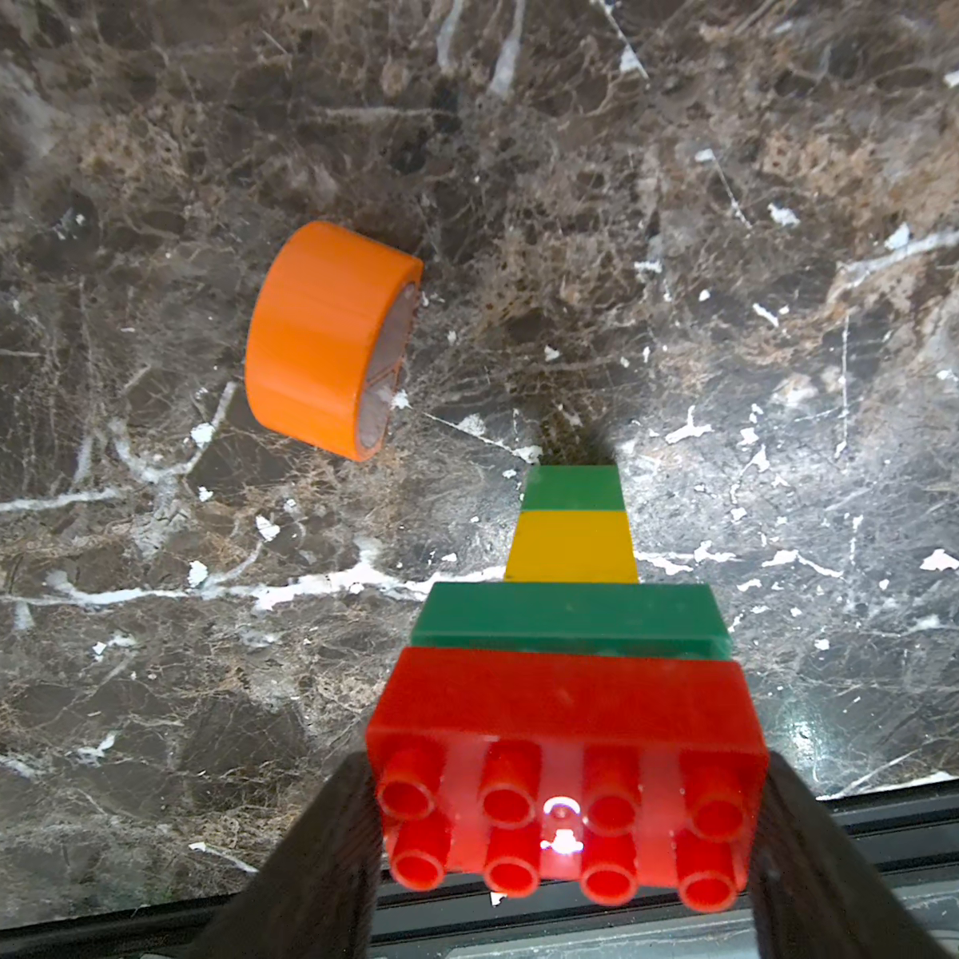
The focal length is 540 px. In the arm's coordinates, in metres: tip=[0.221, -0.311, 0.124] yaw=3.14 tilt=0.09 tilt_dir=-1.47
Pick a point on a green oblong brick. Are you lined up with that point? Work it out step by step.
Green oblong brick: at (647, 621)
Going straight down, the gripper lands at: (559, 784)
Error right in the image ≈ 0.018 m
Error up in the image ≈ 0.017 m
Image right, in the arm's axes = (cos(yaw), sin(yaw)) = (cos(3.14), sin(3.14)) = (-1.000, 0.002)
Image up, in the arm's axes = (-sin(yaw), cos(yaw)) = (-0.002, -1.000)
Move = error right × image right + error up × image up = 0.018 × (-1.000, 0.002) + 0.017 × (-0.002, -1.000) = (-0.018, -0.017) m
Goal = tip + move = (0.221, -0.311) + (-0.018, -0.017) = (0.203, -0.328) m
Length of the move = √((-0.018)² + (-0.017)²) = 0.025 m
Lined up (within 0.02 m)? 0.025 ≥ 0.02, so no
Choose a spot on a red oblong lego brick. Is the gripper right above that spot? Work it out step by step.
Red oblong lego brick: at (669, 714)
Going straight down, the gripper lands at: (559, 784)
Error right in the image ≈ 0.018 m
Error up in the image ≈ 0.016 m
Image right, in the arm's axes = (cos(yaw), sin(yaw)) = (cos(3.14), sin(3.14)) = (-1.000, 0.002)
Image up, in the arm's axes = (-sin(yaw), cos(yaw)) = (-0.002, -1.000)
Move = error right × image right + error up × image up = 0.018 × (-1.000, 0.002) + 0.016 × (-0.002, -1.000) = (-0.018, -0.016) m
Goal = tip + move = (0.221, -0.311) + (-0.018, -0.016) = (0.203, -0.327) m
Length of the move = √((-0.018)² + (-0.016)²) = 0.024 m
Lined up (within 0.02 m)? 0.024 ≥ 0.02, so no
